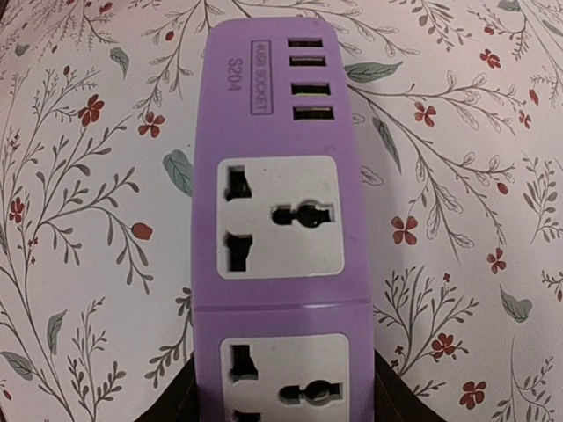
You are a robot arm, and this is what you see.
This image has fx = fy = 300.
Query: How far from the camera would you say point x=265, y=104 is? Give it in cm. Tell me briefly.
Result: 8.8cm, roughly.
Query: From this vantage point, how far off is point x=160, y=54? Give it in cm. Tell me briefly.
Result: Maybe 14.9cm.
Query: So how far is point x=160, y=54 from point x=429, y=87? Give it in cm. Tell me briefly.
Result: Looks like 15.3cm.
